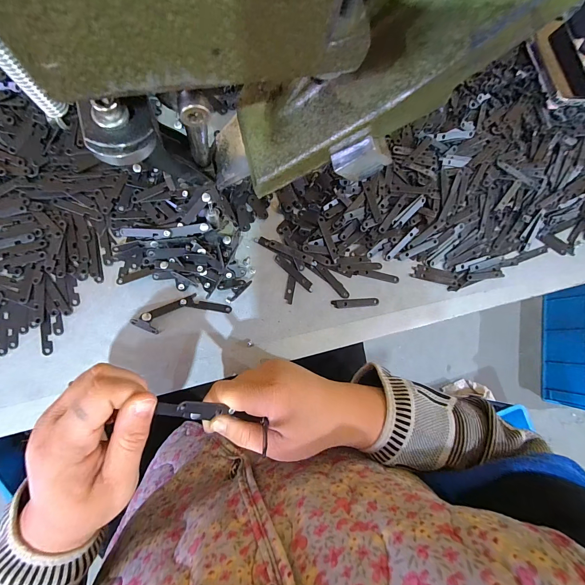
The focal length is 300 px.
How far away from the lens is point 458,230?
37.0cm

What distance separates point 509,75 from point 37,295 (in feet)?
2.014

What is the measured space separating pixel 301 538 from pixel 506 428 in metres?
0.226

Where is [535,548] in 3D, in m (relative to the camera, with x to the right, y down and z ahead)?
(0.125, 0.133, 0.163)

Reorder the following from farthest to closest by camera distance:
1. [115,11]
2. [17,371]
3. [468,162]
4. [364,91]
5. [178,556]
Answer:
[468,162]
[17,371]
[178,556]
[364,91]
[115,11]

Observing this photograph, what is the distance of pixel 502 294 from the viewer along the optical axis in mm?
380

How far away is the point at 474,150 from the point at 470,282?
164mm

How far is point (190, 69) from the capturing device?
0.084m

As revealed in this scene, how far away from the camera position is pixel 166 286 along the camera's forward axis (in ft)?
0.992

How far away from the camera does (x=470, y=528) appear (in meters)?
0.176

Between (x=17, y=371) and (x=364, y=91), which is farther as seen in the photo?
(x=17, y=371)

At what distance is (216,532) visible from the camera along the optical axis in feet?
0.678

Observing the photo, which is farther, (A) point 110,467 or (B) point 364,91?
(A) point 110,467

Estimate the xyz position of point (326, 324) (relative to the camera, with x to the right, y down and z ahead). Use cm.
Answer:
(3.6, 3.5, 33.1)

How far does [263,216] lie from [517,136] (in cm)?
34.4

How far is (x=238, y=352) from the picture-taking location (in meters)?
0.309

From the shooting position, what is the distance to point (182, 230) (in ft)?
0.954

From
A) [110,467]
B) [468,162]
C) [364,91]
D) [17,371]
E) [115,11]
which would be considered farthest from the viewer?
[468,162]

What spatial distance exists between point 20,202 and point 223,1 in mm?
328

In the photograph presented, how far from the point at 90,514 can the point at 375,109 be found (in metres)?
0.260

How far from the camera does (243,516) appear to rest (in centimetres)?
21.5

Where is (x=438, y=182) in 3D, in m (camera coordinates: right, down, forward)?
(0.173, -0.131, 0.372)

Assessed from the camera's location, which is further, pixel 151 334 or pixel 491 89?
pixel 491 89
